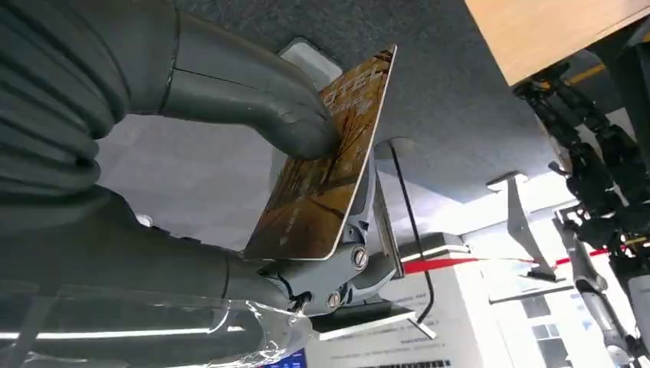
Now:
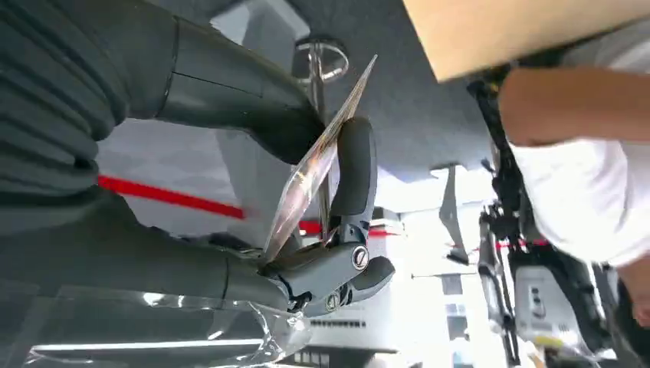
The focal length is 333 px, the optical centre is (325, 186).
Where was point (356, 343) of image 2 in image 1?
out of view
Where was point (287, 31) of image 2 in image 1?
[320, 77]
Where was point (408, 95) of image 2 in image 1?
[451, 112]
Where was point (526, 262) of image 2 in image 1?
[640, 271]
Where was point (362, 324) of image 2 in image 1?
[446, 364]
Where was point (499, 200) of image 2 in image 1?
[581, 203]
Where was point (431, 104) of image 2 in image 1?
[477, 117]
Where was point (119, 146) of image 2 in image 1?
[180, 214]
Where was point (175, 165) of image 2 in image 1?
[232, 224]
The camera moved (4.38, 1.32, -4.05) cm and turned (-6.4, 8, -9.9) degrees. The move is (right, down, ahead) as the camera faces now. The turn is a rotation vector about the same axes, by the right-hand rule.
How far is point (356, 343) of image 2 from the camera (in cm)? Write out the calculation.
Match in image 1: out of view, so can't triangulate
Estimated depth ≈ 542.2 cm
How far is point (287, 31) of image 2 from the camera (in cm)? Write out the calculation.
Match in image 1: (320, 77)
Lens distortion: small
With the camera's turn undone = (320, 77) rotated by (6.4, -8, 9.9) degrees = (295, 30)
Parallax in x = 295 - 287 = 8 px, too small to triangulate
Estimated depth ≈ 141.1 cm
